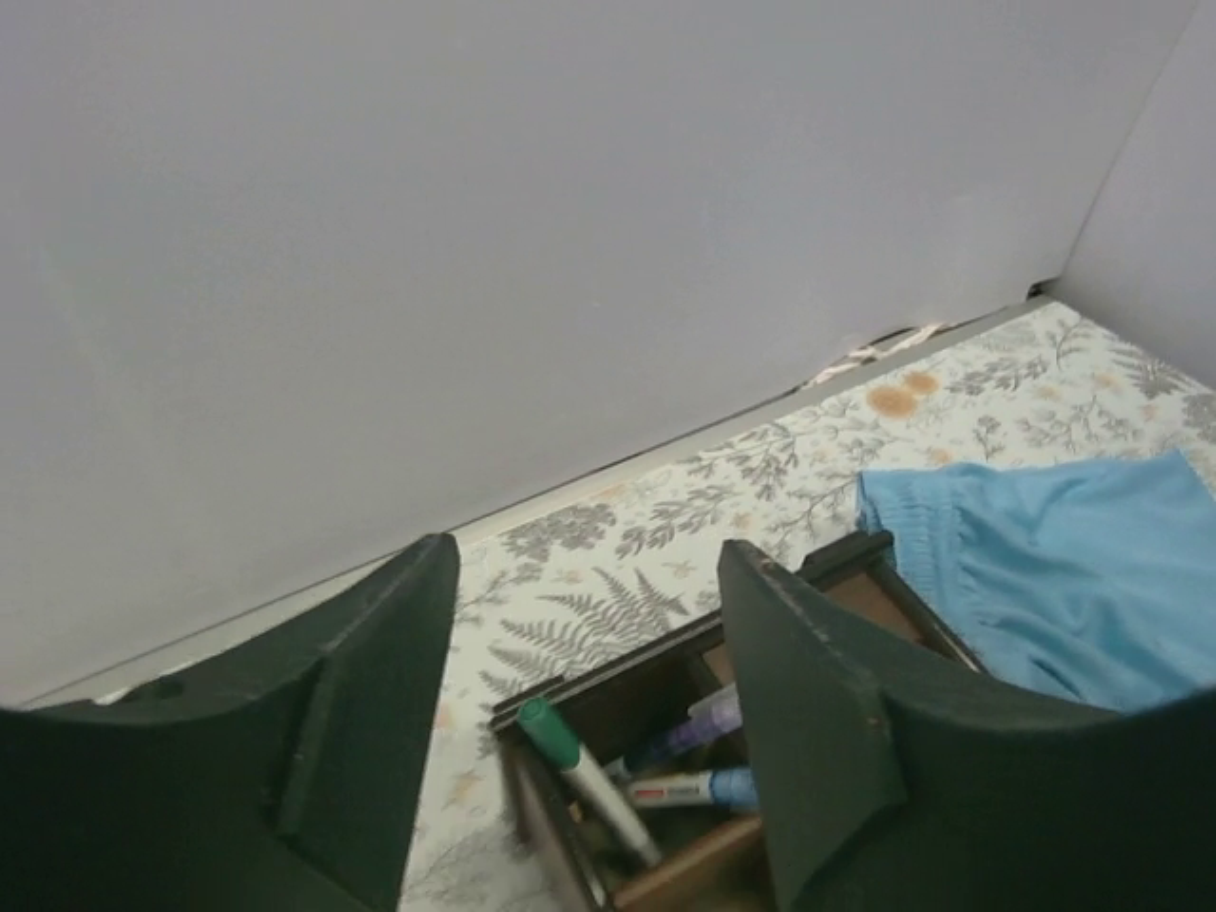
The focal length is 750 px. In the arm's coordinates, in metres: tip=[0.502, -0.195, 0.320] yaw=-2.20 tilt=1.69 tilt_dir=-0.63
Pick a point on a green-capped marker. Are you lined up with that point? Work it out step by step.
Green-capped marker: pixel (538, 717)
Spot straight below the gripper: (591, 845)
Offset right in the picture: about -0.020 m
Offset up in the picture: about 0.036 m
Picture right, in the arm's axes = (cos(yaw), sin(yaw)) = (cos(-2.20), sin(-2.20)) = (-0.589, -0.808)
Picture up, in the arm's axes = (-sin(yaw), cos(yaw)) = (0.808, -0.589)
Move = offset right * picture right + offset up * picture up = -0.020 * (-0.589, -0.808) + 0.036 * (0.808, -0.589) = (0.041, -0.005) m
Target = tip + move = (0.502, -0.195) + (0.041, -0.005) = (0.543, -0.200) m
Length of the move = sqrt(0.041^2 + (-0.005)^2) = 0.041 m
Lined up (within 0.02 m)? 0.041 >= 0.02, so no
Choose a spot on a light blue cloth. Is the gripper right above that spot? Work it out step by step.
Light blue cloth: pixel (1070, 570)
Spot straight below the gripper: (591, 845)
Offset right in the picture: about 0.287 m
Offset up in the picture: about 0.187 m
Picture right, in the arm's axes = (cos(yaw), sin(yaw)) = (cos(-2.20), sin(-2.20)) = (-0.589, -0.808)
Picture up, in the arm's axes = (-sin(yaw), cos(yaw)) = (0.808, -0.589)
Move = offset right * picture right + offset up * picture up = 0.287 * (-0.589, -0.808) + 0.187 * (0.808, -0.589) = (-0.018, -0.342) m
Target = tip + move = (0.502, -0.195) + (-0.018, -0.342) = (0.484, -0.537) m
Length of the move = sqrt((-0.018)^2 + (-0.342)^2) = 0.342 m
Lined up (within 0.02 m)? 0.342 >= 0.02, so no
